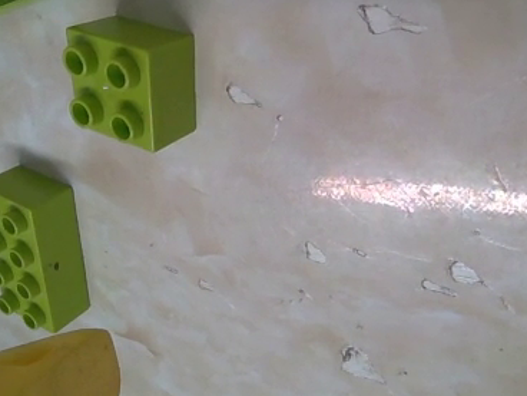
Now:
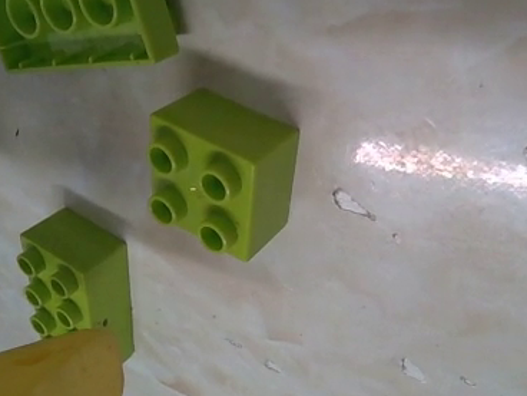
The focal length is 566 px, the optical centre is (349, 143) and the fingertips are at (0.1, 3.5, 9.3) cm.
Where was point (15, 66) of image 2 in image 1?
out of view
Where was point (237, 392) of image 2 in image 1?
[179, 324]
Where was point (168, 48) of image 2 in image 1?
out of view
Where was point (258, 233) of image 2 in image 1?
[163, 126]
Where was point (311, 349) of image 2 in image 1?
[233, 256]
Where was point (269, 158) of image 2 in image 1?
[163, 50]
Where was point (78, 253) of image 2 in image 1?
[27, 195]
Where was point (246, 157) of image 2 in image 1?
[141, 47]
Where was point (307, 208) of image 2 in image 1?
[209, 110]
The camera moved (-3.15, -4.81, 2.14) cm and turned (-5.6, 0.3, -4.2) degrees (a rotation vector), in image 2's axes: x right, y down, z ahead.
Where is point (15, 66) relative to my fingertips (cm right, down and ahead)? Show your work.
In image 1: out of view, so can't triangulate
Depth ≈ 16.4 cm
Right of the camera = (x − centre x) × depth / focal length = (15 − 349) × 16.4 / 566 = -9.7 cm
Down from the camera = (y − centre y) × depth / focal length = (66 − 143) × 16.4 / 566 = -2.2 cm
From the fingertips = (right, down, depth) − fingertips = (-9.7, -2.2, 16.4) − (0.1, 3.5, 9.3) = (-9.8, -5.7, 7.1) cm
Would the fingertips close on that exact spot? no
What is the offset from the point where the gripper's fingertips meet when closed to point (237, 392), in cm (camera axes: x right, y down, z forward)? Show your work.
In image 1: (179, 324)
Lens distortion: small
Without the rotation = (179, 324) rotated by (5.6, -0.3, 4.2) degrees = (169, 252)
Parallax in y = 252 − 392 = -140 px
Pixels from centre = 252 − 143 = 109 px
Depth = (focal length × move down − pixels from centre × move ahead) / parallax = (566 × (-4.81) − 109 × 2.14) / (-140) = (-2722.46 − 233.26) / (-140) = -2955.72 / (-140) = 21.1 cm
Right of the camera = (x − centre x) × depth / focal length = (237 − 349) × 21.1 / 566 = -4.2 cm
Down from the camera = (y − centre y) × depth / focal length = (392 − 143) × 21.1 / 566 = 9.3 cm
From the fingertips = (right, down, depth) − fingertips = (-4.2, 9.3, 21.1) − (0.1, 3.5, 9.3) = (-4.3, 5.8, 11.8) cm
Would the fingertips close on that exact spot? no
